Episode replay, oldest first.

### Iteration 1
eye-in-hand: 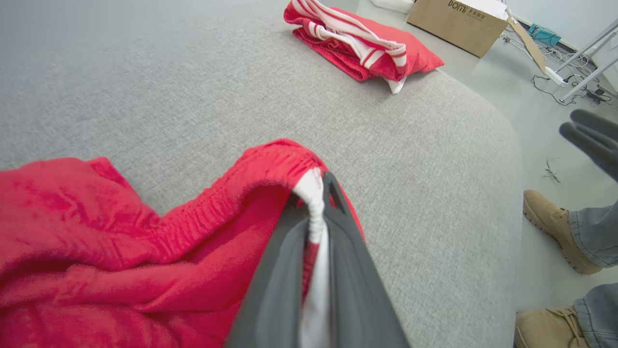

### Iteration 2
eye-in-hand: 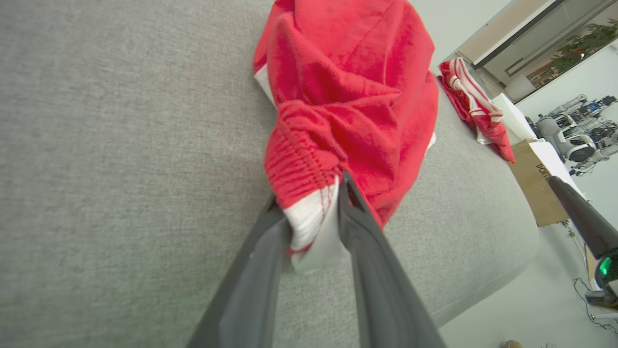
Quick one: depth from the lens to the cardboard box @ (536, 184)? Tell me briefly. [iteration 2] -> The camera is 159.2 centimeters from the cardboard box @ (536, 184).
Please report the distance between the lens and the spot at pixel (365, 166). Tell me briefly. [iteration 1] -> Roughly 19.4 centimeters.
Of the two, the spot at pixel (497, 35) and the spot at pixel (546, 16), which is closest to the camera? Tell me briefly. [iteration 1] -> The closer one is the spot at pixel (497, 35).
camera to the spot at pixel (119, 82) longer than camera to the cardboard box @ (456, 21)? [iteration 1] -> nope
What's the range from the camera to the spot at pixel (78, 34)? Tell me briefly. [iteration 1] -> The camera is 21.3 centimeters from the spot at pixel (78, 34).
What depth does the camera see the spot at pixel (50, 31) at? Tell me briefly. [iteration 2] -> The camera is 10.6 centimeters from the spot at pixel (50, 31).
